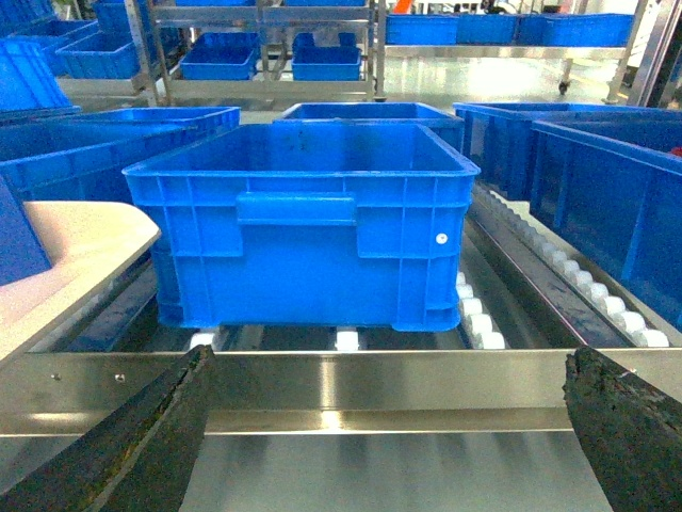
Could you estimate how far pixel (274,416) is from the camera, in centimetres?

39.9 centimetres.

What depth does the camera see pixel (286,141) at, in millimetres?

780 millimetres.

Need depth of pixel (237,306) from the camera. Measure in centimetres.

43.0 centimetres.

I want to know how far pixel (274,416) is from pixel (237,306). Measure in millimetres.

113 millimetres.

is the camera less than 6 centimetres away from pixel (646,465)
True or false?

False.

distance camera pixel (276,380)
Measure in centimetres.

38.1 centimetres.

